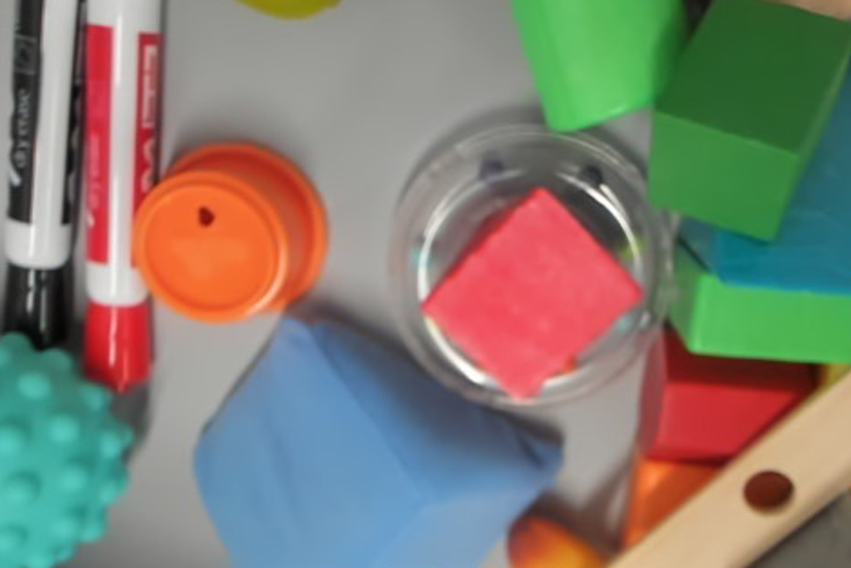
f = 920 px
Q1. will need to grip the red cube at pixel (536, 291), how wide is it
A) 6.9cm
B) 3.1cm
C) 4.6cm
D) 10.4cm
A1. C) 4.6cm

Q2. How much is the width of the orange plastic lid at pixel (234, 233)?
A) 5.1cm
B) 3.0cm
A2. A) 5.1cm

